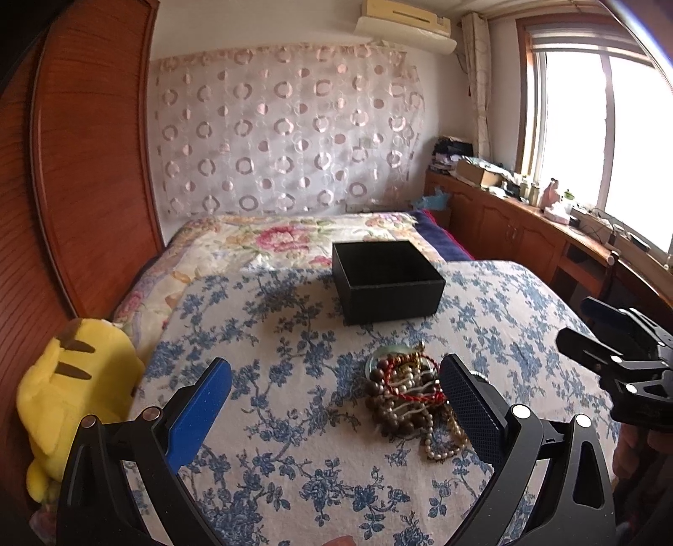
* **distance the point at <397, 78> to the bed @ <261, 441>:** 7.9 feet
* **closer to camera (the bed @ <261, 441> vs the point at <307, 203>):** the bed @ <261, 441>
* **est. distance the point at <506, 395> to the point at <307, 203>:** 6.9 feet
